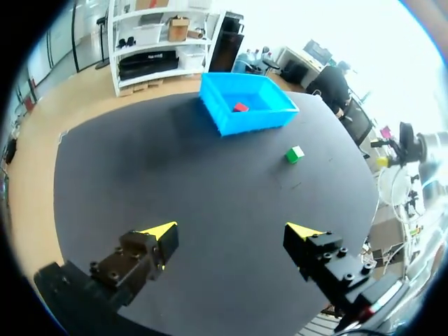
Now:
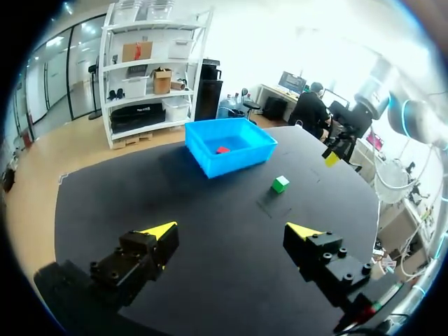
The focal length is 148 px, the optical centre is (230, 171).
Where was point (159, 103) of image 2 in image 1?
[173, 51]
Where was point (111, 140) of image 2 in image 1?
[118, 87]
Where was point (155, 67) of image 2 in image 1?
[171, 15]
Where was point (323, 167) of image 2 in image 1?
[336, 146]
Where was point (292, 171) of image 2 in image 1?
[308, 143]
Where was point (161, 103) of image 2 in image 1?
[175, 51]
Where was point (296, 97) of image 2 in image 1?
[319, 67]
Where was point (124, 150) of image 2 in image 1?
[132, 97]
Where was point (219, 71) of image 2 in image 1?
[241, 25]
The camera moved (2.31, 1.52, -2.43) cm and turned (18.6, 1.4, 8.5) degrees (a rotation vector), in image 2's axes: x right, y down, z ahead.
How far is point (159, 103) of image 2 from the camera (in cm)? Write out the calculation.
Match in image 1: (173, 51)
Lens distortion: too large to triangulate
Estimated depth ≈ 157.8 cm
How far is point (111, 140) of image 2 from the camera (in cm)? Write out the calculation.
Match in image 1: (118, 87)
Lens distortion: too large to triangulate
Estimated depth ≈ 125.7 cm
